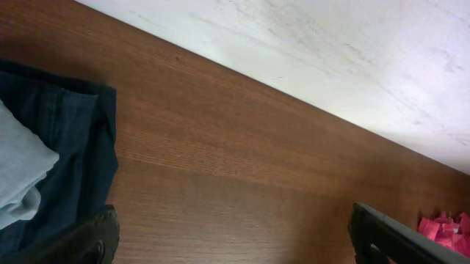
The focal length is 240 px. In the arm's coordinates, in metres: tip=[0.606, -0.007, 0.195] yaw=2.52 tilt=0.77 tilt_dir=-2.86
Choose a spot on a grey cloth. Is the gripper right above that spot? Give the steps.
Grey cloth: at (28, 158)
Going straight down, the gripper lands at: (141, 180)
Gap right in the picture ≈ -0.087 m
Gap up in the picture ≈ 0.022 m
Picture right, in the arm's axes = (cos(yaw), sin(yaw)) = (cos(2.52), sin(2.52)) = (-0.813, 0.582)
Picture up, in the arm's axes = (-sin(yaw), cos(yaw)) = (-0.582, -0.813)
Move = gap right × picture right + gap up × picture up = -0.087 × (-0.813, 0.582) + 0.022 × (-0.582, -0.813) = (0.058, -0.069) m
Target = tip + move = (0.606, -0.007) + (0.058, -0.069) = (0.664, -0.076) m
Distance to move = √(0.058² + (-0.069)²) = 0.090 m
Lined up (within 0.02 m)? 0.090 ≥ 0.02, so no
